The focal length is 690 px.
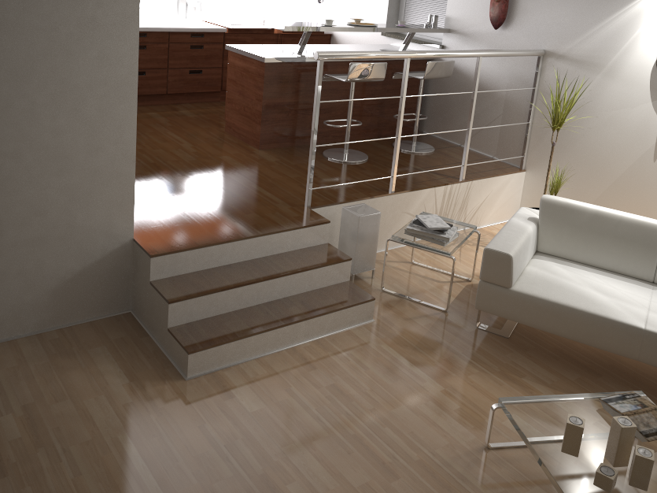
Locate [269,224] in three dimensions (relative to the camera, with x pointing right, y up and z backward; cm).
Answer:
(-37, 14, -433)

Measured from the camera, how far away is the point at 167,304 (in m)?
3.67

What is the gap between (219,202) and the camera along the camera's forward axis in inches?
181

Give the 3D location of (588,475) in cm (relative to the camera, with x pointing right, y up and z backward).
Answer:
(101, -87, -287)

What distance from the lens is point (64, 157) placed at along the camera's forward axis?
11.6ft

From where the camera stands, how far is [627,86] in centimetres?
503

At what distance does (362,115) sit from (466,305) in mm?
2399

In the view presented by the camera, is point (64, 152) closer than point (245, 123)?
Yes

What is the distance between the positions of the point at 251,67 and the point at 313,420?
326cm

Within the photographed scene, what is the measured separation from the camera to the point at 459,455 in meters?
3.29

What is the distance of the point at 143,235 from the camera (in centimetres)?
400

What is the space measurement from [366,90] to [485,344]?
2.90 m

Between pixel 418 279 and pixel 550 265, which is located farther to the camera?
pixel 418 279

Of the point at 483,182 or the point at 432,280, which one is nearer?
the point at 432,280

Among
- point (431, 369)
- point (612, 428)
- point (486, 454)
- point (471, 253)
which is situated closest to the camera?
point (612, 428)

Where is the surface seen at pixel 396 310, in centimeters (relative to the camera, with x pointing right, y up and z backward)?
(42, -39, -443)

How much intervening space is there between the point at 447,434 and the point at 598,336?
1053 millimetres

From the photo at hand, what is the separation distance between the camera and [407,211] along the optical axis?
524 centimetres

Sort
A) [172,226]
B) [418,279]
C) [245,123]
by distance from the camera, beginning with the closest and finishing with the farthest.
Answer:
[172,226] < [418,279] < [245,123]

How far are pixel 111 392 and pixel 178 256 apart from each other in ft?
2.58

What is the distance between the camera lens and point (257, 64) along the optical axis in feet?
18.3

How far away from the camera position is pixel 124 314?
4093 millimetres

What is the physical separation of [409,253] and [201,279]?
6.13 feet
